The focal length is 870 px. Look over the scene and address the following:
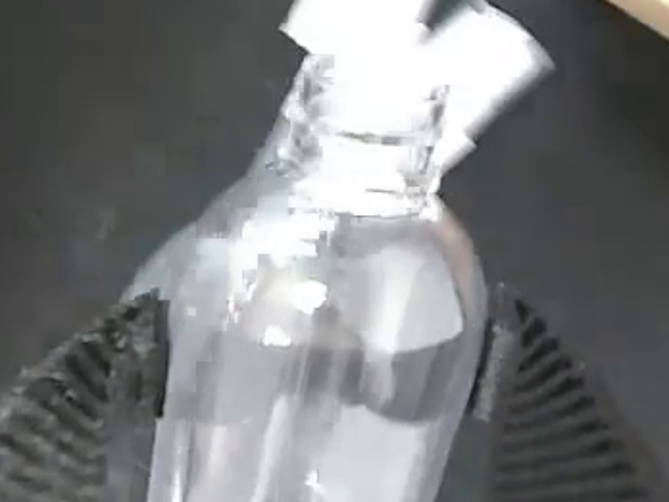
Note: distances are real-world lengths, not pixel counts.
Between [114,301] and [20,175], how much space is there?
42 mm

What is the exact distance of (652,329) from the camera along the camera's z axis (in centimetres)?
24.2

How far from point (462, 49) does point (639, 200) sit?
0.204ft

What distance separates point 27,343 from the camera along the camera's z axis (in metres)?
0.236

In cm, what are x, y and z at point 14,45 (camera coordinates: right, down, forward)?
(-7.8, -5.0, 20.6)

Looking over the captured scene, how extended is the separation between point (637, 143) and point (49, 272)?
155mm

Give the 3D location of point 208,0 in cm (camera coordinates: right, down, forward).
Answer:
(-3.0, -6.0, 20.4)

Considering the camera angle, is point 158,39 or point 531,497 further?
point 158,39

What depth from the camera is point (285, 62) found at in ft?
0.689

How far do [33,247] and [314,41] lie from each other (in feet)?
0.301

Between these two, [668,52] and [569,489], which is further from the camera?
[668,52]

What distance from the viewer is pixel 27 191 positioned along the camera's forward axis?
22.0cm

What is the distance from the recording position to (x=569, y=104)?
217 millimetres

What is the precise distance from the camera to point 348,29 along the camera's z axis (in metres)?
0.204

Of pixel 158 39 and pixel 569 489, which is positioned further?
pixel 158 39

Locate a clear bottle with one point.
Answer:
(320,306)

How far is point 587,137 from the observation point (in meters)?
0.221

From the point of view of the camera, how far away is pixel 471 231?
22.9 cm
